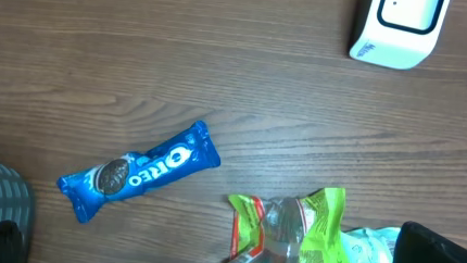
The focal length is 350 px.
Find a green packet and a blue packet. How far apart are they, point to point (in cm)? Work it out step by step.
Green packet: pixel (292, 250), depth ≈ 38.2 cm
Blue packet: pixel (138, 172), depth ≈ 42.6 cm
Gap across the image ≈ 19.2 cm
Depth gap = 42.6 − 38.2 = 4.4 cm
Distance = √(gap across the image² + depth gap²) = √(19.2² + 4.4²) = 19.7 cm
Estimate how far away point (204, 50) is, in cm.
49.0
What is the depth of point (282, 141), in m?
0.47
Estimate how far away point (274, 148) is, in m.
0.46
